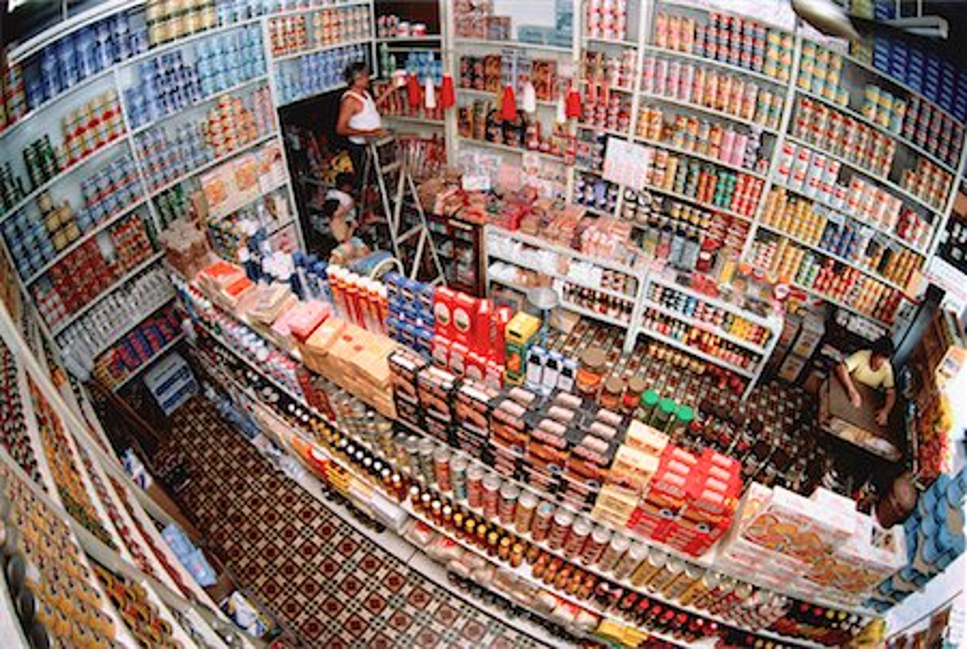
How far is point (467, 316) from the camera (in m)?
3.87
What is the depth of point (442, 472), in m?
3.99
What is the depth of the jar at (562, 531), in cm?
371.5
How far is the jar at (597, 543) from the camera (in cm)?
362.9
